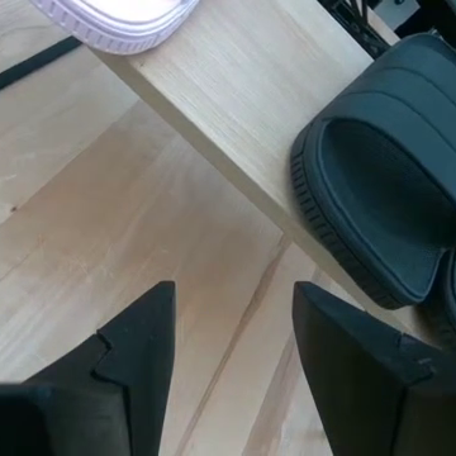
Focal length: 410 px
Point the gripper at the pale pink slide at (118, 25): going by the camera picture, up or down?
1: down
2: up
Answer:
2
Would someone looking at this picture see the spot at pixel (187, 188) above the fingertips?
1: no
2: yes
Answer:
2
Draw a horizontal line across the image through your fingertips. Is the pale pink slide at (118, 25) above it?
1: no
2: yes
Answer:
2
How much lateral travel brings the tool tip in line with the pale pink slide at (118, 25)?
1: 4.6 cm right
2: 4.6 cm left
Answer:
2
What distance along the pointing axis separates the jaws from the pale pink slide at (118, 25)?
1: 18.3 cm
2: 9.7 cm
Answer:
2
